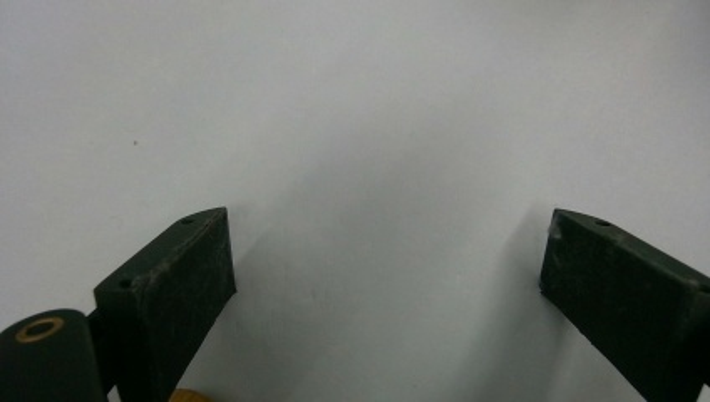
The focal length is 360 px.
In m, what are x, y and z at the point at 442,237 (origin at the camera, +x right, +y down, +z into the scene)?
(0.025, 0.010, 0.105)

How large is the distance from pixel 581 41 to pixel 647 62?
2.4 centimetres

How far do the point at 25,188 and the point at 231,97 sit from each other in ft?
0.226

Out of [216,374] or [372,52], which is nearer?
[216,374]

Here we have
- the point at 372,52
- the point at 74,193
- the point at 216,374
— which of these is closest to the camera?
the point at 216,374

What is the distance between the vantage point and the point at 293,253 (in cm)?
10.3

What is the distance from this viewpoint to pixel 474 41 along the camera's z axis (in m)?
0.136

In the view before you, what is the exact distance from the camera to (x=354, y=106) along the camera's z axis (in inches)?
4.87

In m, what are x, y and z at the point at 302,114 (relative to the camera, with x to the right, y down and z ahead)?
(-0.018, -0.029, 0.122)

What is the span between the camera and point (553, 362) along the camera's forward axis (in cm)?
9.1

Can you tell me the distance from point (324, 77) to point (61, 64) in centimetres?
9.7

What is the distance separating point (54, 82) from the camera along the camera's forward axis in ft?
0.423

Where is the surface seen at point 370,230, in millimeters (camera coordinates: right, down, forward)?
(5, 8, 106)

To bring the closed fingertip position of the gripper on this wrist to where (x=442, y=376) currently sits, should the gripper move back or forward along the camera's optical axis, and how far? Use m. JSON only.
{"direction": "back", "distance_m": 0.023}

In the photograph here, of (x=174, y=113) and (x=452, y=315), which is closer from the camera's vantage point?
(x=452, y=315)

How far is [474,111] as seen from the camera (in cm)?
12.3

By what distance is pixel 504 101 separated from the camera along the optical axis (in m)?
0.124

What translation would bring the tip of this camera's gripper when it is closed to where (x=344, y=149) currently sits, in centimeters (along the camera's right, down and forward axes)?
(-1.3, -2.4, 0.3)

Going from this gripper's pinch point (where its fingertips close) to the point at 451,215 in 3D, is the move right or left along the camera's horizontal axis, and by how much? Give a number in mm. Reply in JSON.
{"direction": "right", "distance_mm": 19}

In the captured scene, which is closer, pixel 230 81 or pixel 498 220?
pixel 498 220

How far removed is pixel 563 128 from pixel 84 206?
15.4 centimetres

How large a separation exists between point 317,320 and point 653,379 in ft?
0.230

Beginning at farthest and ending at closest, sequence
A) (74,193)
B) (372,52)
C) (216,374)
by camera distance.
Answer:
(372,52), (74,193), (216,374)

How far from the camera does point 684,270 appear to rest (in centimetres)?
6.1

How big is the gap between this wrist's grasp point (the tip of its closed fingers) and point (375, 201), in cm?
0.9

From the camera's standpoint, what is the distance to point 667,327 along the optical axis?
6.0cm
